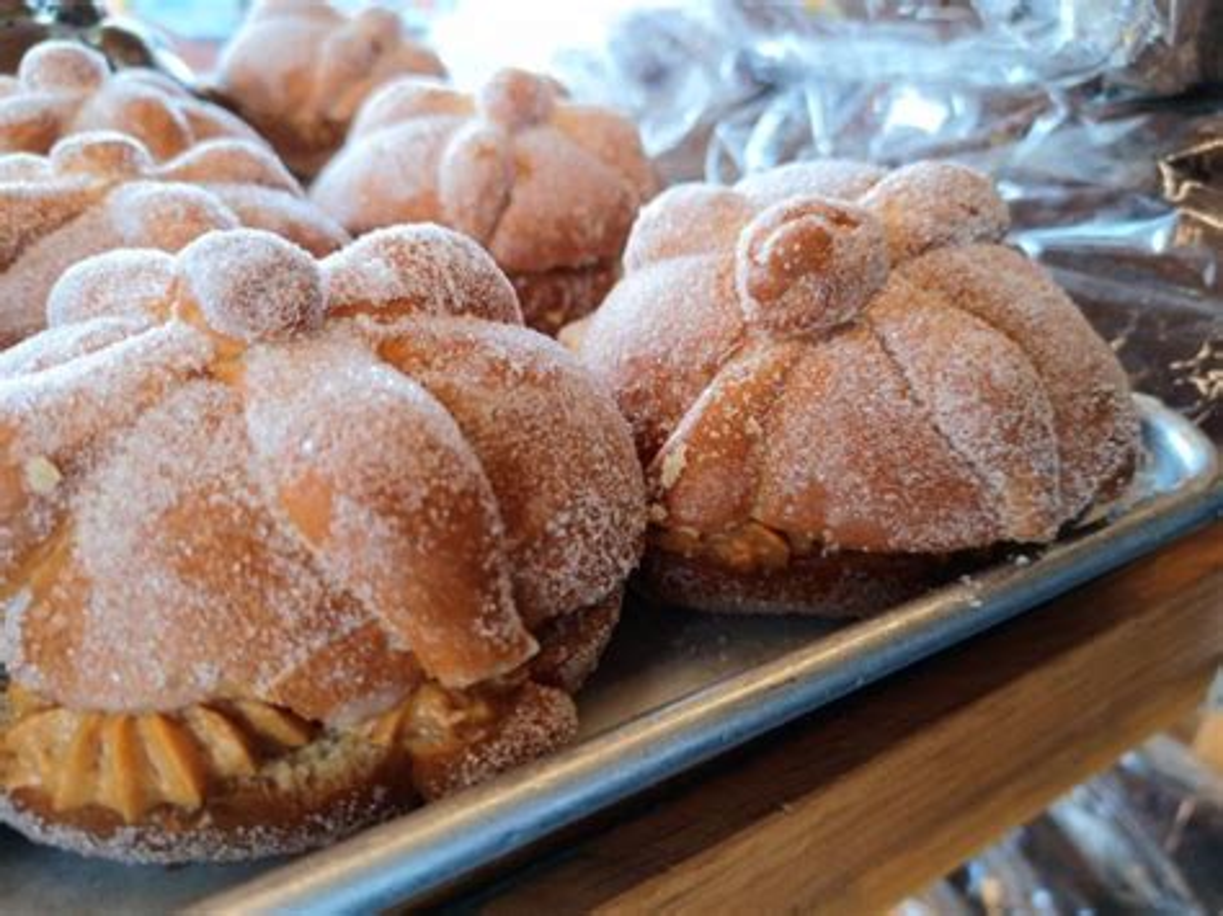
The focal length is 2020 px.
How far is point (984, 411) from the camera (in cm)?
47.3
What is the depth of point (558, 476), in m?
0.443
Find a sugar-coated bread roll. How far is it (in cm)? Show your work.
Location: (499, 181)
Endpoints: (349, 135), (630, 223)
Size in pixels = √((630 - 349)² + (223 - 135)²) = 294 px
True size ≈ 9.1 cm
Distance from the camera = focal length × true size / size in pixels = 2020 × 9.1 / 294 = 62.5 cm
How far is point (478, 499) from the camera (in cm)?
42.2
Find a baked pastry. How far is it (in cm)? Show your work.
Location: (850, 385)
Endpoints: (581, 354), (1133, 416)
Size in pixels = √((1133 - 581)² + (416 - 354)²) = 555 px
True size ≈ 13.3 cm
Distance from the camera = focal length × true size / size in pixels = 2020 × 13.3 / 555 = 48.4 cm
